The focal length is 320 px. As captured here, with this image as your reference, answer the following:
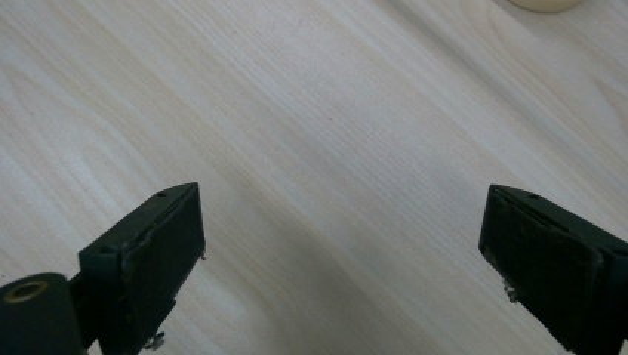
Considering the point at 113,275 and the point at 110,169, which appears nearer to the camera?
the point at 113,275

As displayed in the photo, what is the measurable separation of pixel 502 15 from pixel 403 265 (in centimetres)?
13.8

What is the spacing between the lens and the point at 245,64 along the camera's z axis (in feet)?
0.49

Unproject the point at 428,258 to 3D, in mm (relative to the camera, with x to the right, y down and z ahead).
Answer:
(50, 35, 140)

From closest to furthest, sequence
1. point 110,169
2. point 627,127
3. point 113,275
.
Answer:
point 113,275
point 110,169
point 627,127

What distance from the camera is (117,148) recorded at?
13.9cm

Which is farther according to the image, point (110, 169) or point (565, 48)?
point (565, 48)

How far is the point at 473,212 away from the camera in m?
0.14

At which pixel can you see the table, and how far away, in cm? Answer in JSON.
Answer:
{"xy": [311, 111], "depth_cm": 14.8}

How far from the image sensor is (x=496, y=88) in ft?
0.52

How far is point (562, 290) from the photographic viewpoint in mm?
66

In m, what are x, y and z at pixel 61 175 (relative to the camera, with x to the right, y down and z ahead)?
(-0.107, -0.001, 0.135)

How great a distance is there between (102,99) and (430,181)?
0.497 ft

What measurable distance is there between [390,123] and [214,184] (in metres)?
0.08

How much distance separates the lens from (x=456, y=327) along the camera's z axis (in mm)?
135

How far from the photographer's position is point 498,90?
0.16 m

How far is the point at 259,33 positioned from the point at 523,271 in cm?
14.3

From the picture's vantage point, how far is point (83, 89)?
143 mm
